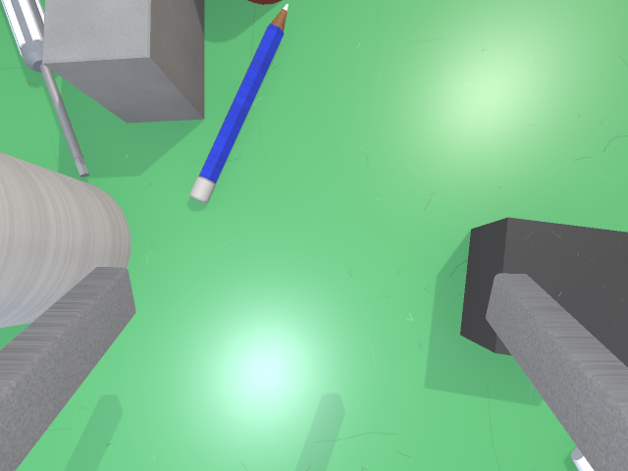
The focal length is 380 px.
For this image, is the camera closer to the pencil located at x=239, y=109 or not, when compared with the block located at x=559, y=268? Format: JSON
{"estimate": false}
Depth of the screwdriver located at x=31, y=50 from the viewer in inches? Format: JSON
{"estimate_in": 8.2}
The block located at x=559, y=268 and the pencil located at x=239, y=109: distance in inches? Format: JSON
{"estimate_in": 6.7}
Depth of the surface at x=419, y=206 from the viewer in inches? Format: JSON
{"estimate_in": 8.1}
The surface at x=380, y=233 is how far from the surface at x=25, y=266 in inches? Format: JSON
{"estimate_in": 6.2}
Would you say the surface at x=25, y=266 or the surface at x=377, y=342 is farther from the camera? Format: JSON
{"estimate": "surface at x=377, y=342"}
